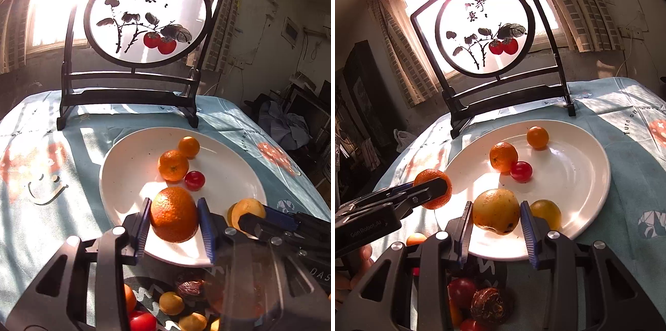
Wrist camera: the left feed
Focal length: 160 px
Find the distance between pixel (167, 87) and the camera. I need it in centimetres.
96.2
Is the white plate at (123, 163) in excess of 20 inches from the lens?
no
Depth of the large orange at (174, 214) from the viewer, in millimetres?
100
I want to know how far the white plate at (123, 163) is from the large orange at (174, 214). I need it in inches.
6.3
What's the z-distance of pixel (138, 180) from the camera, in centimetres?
22.9
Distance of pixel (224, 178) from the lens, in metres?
0.270
